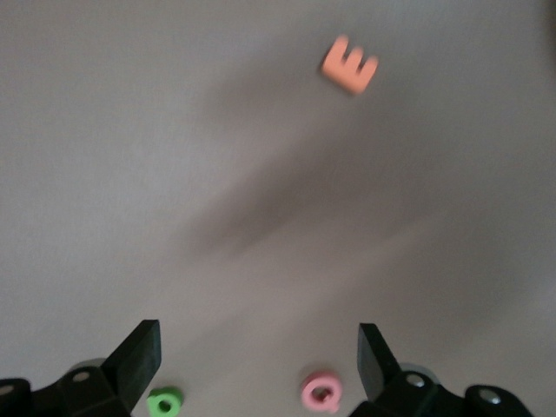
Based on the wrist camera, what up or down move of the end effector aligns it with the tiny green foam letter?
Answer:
It's 3.9 inches down.
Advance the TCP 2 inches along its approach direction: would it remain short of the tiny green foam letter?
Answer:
yes
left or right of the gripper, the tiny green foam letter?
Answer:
Left!
